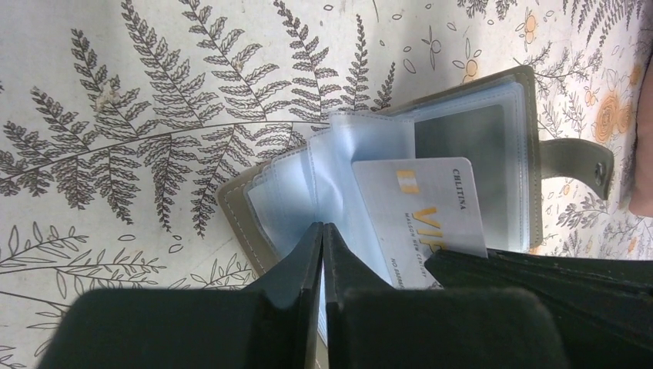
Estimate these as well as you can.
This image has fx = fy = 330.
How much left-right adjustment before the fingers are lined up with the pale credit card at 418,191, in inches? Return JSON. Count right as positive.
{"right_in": 1.6}
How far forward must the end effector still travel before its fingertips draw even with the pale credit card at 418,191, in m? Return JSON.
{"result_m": 0.006}
